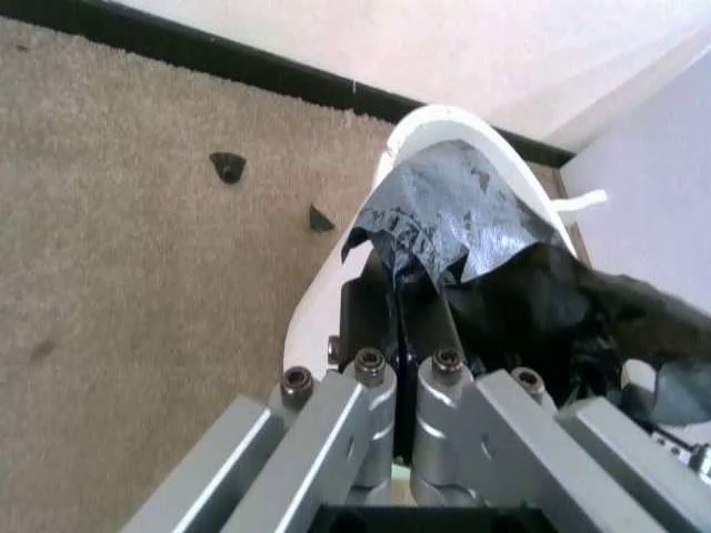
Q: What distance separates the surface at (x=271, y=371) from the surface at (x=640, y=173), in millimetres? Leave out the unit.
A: 906
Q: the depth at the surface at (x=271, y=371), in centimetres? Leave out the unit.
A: 45.4
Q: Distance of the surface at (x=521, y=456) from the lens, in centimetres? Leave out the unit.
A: 6.7
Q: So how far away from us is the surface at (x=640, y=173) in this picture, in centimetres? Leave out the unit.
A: 83.7
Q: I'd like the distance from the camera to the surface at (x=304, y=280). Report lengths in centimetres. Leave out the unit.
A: 51.8
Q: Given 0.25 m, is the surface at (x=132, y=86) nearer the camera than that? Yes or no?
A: no
